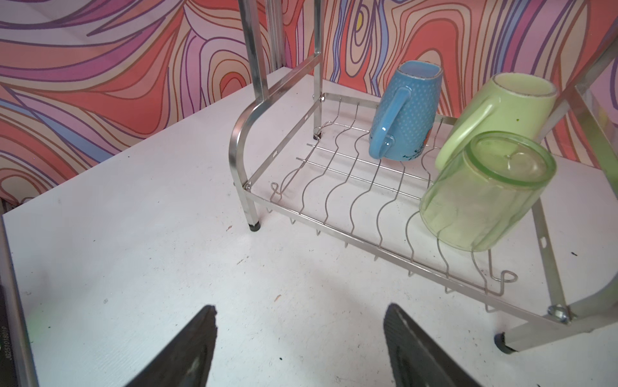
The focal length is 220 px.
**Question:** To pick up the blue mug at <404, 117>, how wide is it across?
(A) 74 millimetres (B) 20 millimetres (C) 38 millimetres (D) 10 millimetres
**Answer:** A

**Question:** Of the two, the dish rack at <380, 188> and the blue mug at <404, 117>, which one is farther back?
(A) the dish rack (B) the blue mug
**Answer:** A

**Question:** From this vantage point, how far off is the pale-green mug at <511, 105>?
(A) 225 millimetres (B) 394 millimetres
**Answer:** A

